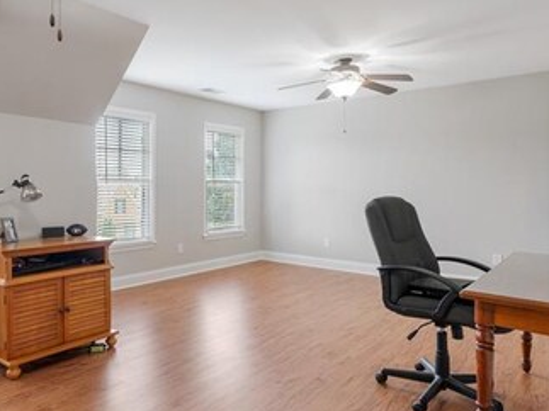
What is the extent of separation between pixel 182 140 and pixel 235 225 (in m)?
1.73

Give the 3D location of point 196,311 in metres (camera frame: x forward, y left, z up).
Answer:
(4.43, 0.78, -1.01)

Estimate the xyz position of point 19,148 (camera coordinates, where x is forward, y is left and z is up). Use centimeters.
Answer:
(332, 201, 45)

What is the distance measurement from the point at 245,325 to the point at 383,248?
170cm

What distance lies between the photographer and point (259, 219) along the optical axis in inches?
292

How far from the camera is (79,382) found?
9.15ft

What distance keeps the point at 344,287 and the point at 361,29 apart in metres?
3.09

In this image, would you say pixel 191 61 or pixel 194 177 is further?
pixel 194 177

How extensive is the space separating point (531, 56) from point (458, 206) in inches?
75.6

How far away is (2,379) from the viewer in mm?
2761

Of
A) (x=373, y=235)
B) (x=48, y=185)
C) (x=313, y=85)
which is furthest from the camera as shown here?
(x=313, y=85)

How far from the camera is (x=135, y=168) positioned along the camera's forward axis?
5.40 meters

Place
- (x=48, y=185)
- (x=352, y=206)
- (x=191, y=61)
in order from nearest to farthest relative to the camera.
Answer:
(x=48, y=185), (x=191, y=61), (x=352, y=206)

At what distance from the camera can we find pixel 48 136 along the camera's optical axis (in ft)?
11.6

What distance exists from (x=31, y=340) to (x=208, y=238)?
361 cm

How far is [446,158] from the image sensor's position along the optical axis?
19.5 feet

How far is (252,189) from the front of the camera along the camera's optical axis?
23.8ft

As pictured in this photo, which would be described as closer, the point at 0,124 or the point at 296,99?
the point at 0,124

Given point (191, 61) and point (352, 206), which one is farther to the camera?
point (352, 206)

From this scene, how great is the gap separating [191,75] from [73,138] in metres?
1.67

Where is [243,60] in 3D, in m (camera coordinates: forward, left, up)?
(4.34, 0.32, 1.42)

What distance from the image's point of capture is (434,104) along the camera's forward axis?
5.97 m

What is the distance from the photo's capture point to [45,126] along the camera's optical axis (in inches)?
137
